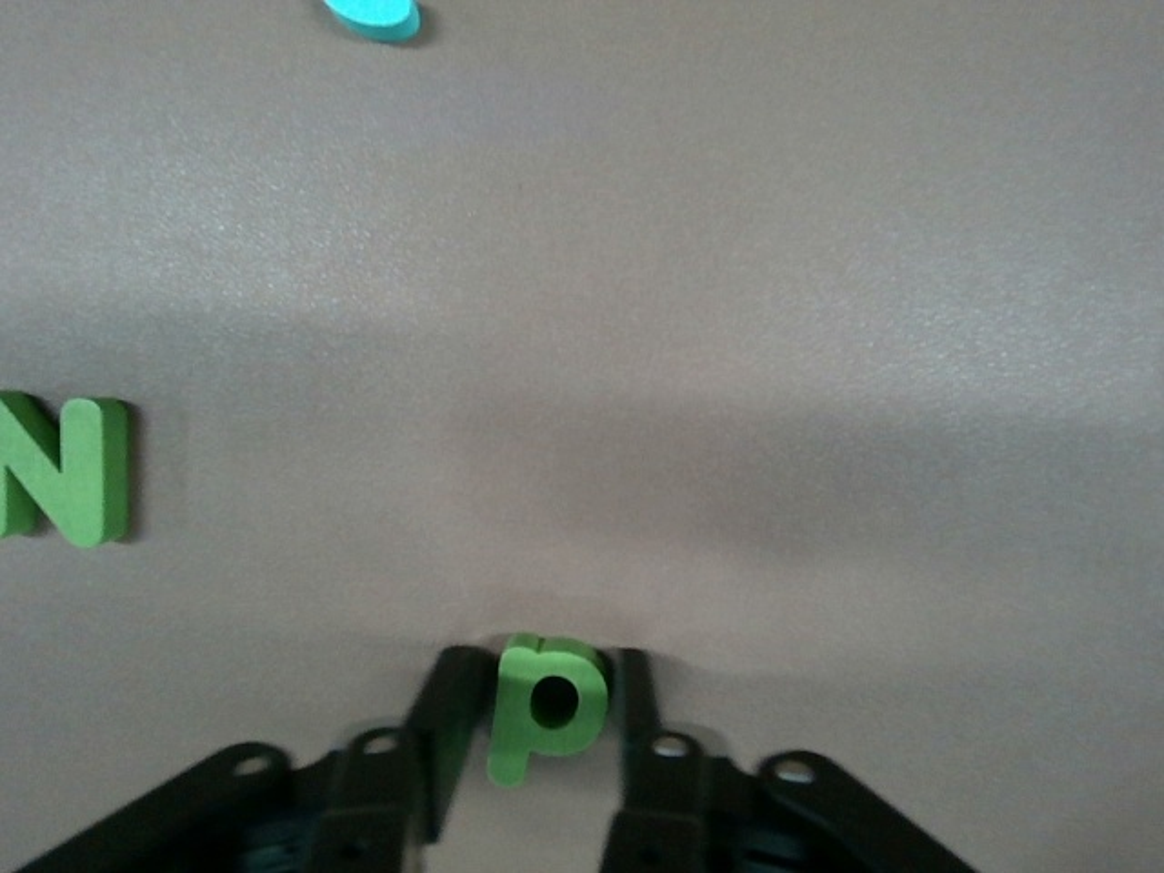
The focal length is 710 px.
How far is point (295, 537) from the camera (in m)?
0.153
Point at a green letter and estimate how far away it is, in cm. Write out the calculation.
Position in the image: (70, 473)
Edges: (64, 404), (64, 535)
Apparent span = 535 - 404 = 131 px
Physical span: about 2.7 cm
Distance = focal length * physical span / apparent span = 710 * 2.7 / 131 = 14.6 cm
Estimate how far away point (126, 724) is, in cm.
15.9
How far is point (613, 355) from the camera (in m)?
0.147
